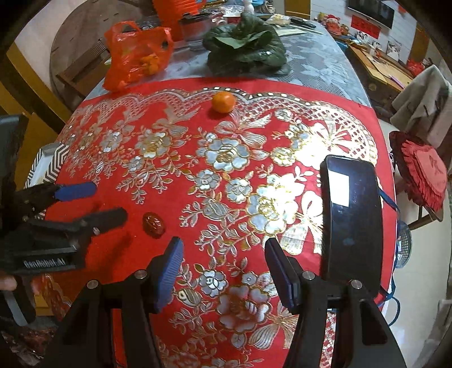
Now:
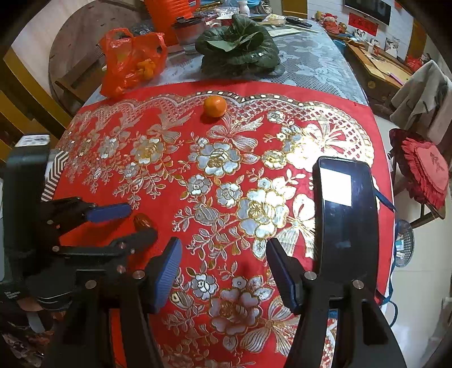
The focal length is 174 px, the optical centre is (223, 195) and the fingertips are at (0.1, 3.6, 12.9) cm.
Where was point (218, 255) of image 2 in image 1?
[228, 251]
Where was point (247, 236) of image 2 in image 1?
[257, 232]
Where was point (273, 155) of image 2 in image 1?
[281, 152]
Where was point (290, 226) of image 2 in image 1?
[299, 222]
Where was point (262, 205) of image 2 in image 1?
[272, 201]
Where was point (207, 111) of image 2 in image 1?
[216, 107]
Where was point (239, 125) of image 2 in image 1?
[248, 122]
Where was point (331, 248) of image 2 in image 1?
[339, 245]
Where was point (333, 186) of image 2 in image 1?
[340, 184]
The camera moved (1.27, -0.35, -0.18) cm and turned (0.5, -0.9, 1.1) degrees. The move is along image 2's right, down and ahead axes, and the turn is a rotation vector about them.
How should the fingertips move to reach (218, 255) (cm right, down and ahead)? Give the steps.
Match in image 1: (228, 251)
Lens distortion: small
Without the rotation = (228, 251) rotated by (-0.5, 0.9, -1.1) degrees = (232, 253)
Shift in x = 232 - 218 = 14 px
Pixels from centre = 232 - 223 = 9 px
Depth = (focal length * move right - pixels from centre * move ahead) / shift = (174 * 1.27 - 9 * (-0.18)) / 14 = (220.98 - (-1.62)) / 14 = 222.6 / 14 = 15.9 cm
Right of the camera ≈ -0.4 cm
Down from the camera ≈ 5.7 cm
Offset = (right, down, depth) - fingertips = (-0.4, 5.7, 15.9) - (0.1, 3.6, 12.9) = (-0.5, 2.1, 3.0) cm
Between the fingers? no
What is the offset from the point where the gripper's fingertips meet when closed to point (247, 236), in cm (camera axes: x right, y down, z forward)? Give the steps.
Match in image 1: (257, 232)
Lens distortion: small
Without the rotation = (257, 232) rotated by (-0.5, 0.9, -1.1) degrees = (261, 233)
Shift in x = 261 - 247 = 14 px
Pixels from centre = 261 - 223 = 38 px
Depth = (focal length * move right - pixels from centre * move ahead) / shift = (174 * 1.27 - 38 * (-0.18)) / 14 = (220.98 - (-6.84)) / 14 = 227.82 / 14 = 16.3 cm
Right of the camera ≈ 2.4 cm
Down from the camera ≈ 4.0 cm
Offset = (right, down, depth) - fingertips = (2.4, 4.0, 16.3) - (0.1, 3.6, 12.9) = (2.3, 0.4, 3.4) cm
Between the fingers? no
